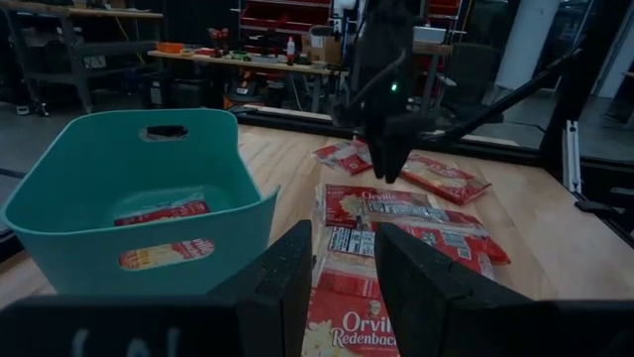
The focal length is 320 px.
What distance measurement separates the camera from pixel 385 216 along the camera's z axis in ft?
1.365

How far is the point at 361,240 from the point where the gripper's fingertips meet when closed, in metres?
0.266

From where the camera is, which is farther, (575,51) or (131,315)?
(575,51)

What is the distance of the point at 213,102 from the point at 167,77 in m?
0.487

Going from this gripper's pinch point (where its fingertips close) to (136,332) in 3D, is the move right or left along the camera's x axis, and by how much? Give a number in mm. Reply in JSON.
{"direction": "left", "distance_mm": 30}

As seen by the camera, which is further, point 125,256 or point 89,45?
point 89,45

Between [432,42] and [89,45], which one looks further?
[89,45]

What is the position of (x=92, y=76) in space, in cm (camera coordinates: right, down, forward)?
(-236.6, -109.1, 331.4)

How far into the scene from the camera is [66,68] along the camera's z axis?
3333mm

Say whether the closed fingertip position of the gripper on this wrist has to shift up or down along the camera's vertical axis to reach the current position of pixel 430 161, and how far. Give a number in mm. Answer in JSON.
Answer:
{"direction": "up", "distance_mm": 59}

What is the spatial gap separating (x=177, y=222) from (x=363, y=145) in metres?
0.535

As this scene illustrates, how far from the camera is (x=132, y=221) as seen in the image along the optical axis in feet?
1.287

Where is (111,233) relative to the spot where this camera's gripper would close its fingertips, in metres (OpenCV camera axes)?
(-0.145, 0.015, 0.097)

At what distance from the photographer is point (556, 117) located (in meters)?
0.645

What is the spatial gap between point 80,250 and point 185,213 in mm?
212

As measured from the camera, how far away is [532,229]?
462mm

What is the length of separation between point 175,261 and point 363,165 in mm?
425

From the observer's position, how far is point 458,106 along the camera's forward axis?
336.0 centimetres

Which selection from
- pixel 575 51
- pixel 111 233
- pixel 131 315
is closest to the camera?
pixel 131 315

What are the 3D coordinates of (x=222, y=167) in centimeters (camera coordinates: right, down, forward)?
(-13.6, -2.0, 45.3)

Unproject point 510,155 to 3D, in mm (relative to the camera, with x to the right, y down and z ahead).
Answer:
(420, -57, 698)

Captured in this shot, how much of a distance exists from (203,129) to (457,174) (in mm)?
446

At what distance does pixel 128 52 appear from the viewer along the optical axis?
354.1 centimetres

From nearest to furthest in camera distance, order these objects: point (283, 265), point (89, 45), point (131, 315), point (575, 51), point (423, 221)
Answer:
point (131, 315) → point (283, 265) → point (423, 221) → point (575, 51) → point (89, 45)

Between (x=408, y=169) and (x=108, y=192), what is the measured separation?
1.559ft

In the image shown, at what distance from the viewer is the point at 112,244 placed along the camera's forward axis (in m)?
0.212

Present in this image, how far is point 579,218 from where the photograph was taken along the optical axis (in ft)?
1.651
